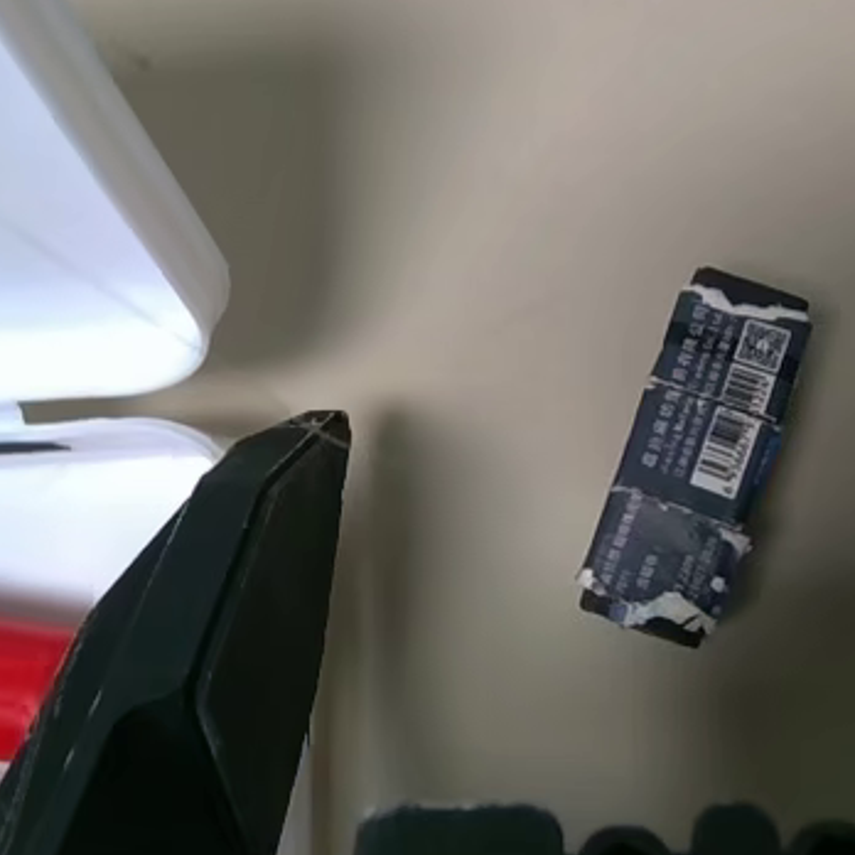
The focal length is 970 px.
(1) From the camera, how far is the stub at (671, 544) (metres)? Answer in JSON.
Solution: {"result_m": 0.117}
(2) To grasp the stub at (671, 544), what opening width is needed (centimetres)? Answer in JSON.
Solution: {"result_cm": 1.7}
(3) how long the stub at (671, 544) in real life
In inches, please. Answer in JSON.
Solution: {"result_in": 1.8}
